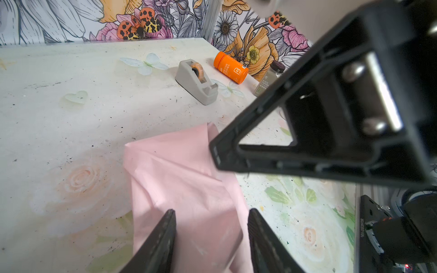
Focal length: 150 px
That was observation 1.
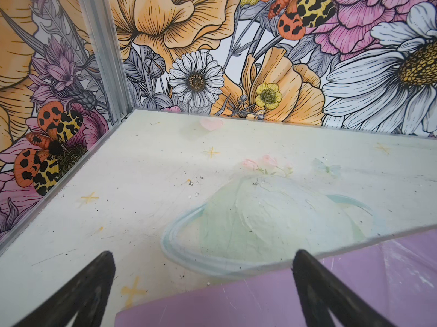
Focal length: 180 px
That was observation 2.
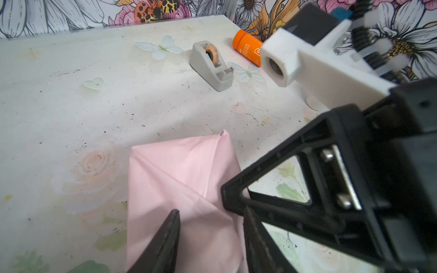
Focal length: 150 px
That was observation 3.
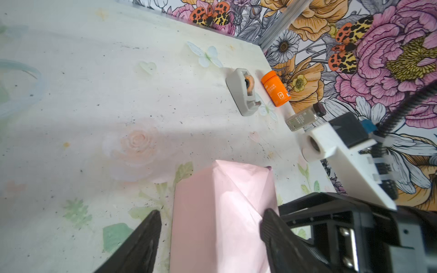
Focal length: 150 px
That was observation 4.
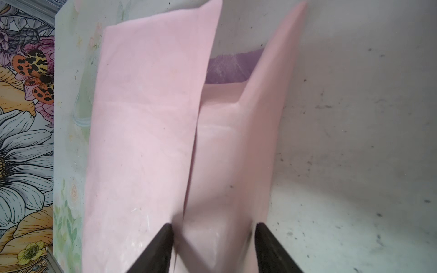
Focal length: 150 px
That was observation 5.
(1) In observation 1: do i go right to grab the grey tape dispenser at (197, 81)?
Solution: No.
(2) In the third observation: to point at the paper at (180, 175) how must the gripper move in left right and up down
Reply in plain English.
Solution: Just 0.023 metres to the left and 0.011 metres up.
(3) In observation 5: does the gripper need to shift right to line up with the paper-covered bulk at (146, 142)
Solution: No.
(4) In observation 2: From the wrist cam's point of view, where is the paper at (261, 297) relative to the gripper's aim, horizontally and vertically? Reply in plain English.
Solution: 0.055 metres to the right and 0.100 metres down, then it's aligned.
